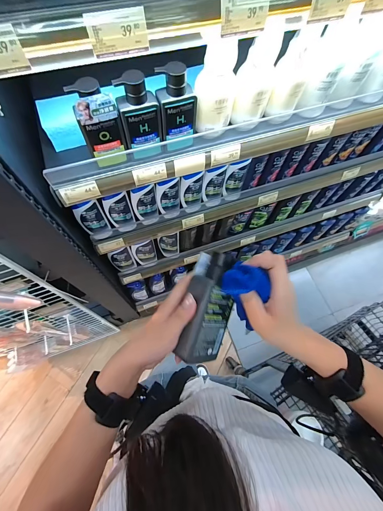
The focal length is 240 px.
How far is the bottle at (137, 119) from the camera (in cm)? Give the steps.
Edge pixels: (128, 70), (151, 156)
Physical size ≈ 14.9 cm
Size in pixels = √((151 − 128)² + (156 − 70)²) = 89 px
Depth = focal length × physical size / size in pixels = 240 × 14.9 / 89 = 40.2 cm
